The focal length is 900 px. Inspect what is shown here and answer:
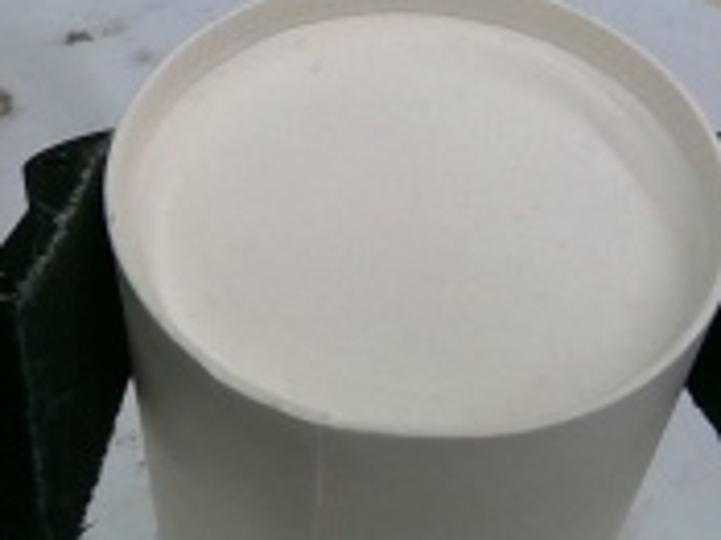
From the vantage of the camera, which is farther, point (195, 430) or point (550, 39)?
point (550, 39)

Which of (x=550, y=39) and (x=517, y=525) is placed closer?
(x=517, y=525)

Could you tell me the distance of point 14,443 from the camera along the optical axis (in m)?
0.08

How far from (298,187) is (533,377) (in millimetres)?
30

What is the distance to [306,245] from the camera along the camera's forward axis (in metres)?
0.09

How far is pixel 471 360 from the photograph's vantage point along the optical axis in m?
0.08

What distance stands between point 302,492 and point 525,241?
32mm

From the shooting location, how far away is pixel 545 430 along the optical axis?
0.07 meters

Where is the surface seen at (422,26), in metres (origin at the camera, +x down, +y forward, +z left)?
(-0.030, 0.109, -0.007)

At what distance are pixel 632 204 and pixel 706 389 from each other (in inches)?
1.03

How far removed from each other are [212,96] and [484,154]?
0.101 feet

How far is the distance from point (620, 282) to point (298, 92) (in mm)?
41

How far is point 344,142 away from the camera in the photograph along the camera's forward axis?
0.10 meters

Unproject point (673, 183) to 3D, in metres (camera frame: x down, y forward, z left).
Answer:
(-0.009, 0.093, -0.032)

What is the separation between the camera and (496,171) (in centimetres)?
9.3

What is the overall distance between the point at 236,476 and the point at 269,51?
0.163ft

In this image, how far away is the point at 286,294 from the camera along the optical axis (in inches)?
3.29

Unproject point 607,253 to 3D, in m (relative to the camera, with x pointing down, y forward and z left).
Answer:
(-0.002, 0.088, -0.024)

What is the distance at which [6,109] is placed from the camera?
0.39m

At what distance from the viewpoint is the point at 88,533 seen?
0.785ft

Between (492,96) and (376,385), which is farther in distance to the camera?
(492,96)
